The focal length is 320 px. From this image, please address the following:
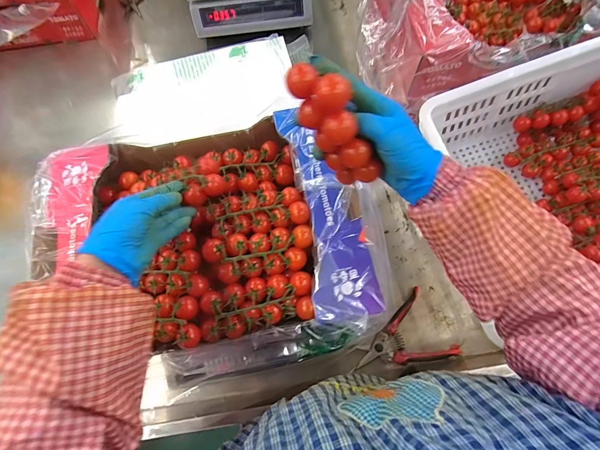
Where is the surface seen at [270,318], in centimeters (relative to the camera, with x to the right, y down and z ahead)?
(-3.5, 11.1, 37.5)

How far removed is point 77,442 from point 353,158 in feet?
1.02

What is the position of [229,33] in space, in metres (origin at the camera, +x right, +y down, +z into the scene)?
(-0.178, -0.483, 0.802)

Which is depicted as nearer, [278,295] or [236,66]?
[278,295]

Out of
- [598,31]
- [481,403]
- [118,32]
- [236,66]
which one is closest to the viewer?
[481,403]

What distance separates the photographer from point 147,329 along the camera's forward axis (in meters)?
0.29

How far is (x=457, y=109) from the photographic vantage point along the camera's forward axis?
1.806 ft

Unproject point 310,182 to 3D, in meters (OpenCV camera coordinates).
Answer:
(0.014, -0.055, 0.412)

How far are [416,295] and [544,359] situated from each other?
1.024ft

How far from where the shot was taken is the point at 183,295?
38.9 centimetres

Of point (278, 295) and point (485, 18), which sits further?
point (485, 18)

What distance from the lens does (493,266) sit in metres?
0.27

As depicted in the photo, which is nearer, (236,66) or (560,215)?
(560,215)

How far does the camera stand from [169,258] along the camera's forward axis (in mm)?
394

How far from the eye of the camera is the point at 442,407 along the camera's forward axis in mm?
222

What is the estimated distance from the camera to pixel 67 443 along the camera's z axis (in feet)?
0.74

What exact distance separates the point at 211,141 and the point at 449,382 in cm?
42.0

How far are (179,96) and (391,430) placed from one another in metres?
0.74

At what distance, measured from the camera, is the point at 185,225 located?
1.252 ft

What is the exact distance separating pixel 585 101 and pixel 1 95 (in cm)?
138.0

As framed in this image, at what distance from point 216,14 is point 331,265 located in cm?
72.6

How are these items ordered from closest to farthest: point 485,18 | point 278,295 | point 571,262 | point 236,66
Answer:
point 571,262 → point 278,295 → point 485,18 → point 236,66

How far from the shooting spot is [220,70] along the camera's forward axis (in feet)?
2.43
